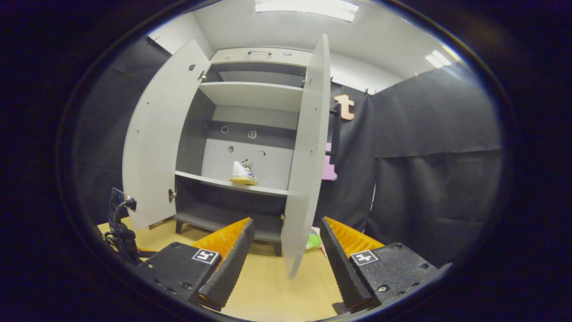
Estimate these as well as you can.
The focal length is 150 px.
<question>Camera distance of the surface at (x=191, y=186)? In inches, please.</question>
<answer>Approx. 23.4 in.</answer>
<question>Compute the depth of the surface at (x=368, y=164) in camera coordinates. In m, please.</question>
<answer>Approx. 1.081 m.</answer>
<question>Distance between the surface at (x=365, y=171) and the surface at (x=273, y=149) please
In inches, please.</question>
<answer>Approx. 32.4 in.</answer>
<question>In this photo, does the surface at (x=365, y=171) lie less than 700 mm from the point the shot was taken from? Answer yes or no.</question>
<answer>No.</answer>
